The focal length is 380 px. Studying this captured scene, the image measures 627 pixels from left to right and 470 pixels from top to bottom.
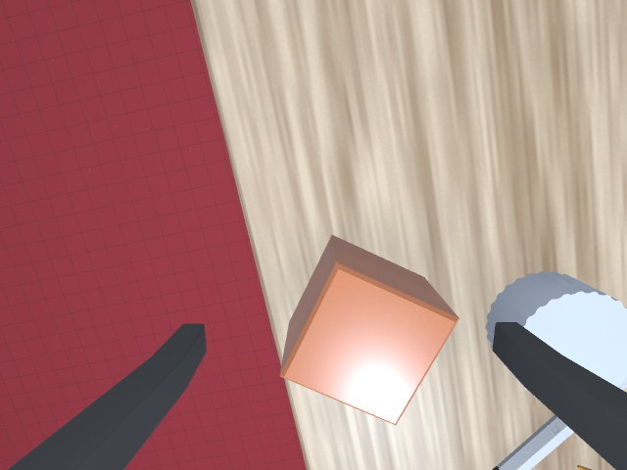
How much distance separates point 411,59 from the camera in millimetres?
122

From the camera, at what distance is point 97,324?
91.5 centimetres

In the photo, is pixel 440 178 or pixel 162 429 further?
pixel 162 429

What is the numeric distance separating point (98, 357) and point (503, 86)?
1067 mm

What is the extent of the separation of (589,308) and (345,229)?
0.265 ft

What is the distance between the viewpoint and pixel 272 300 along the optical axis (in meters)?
0.141

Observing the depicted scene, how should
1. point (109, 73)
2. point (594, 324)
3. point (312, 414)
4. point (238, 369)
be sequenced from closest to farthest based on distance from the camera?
point (594, 324) < point (312, 414) < point (109, 73) < point (238, 369)

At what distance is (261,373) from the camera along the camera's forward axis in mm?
937

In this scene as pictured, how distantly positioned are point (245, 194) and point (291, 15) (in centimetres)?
6.0

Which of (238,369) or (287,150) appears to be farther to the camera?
(238,369)

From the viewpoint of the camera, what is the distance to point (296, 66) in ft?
0.404

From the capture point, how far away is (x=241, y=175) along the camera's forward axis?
0.131 m

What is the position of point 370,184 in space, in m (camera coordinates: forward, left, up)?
(0.131, -0.020, 0.018)

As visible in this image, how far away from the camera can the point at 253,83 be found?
124 millimetres

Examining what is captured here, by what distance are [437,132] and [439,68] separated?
2.0cm

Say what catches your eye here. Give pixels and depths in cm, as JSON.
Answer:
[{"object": "pencil", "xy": [540, 444], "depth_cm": 14.5}, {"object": "cube", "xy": [365, 331], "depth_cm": 10.2}, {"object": "cap", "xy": [567, 320], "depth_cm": 11.9}]

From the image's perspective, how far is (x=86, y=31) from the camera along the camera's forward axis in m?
0.776

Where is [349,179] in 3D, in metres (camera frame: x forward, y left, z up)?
(0.131, -0.012, 0.019)
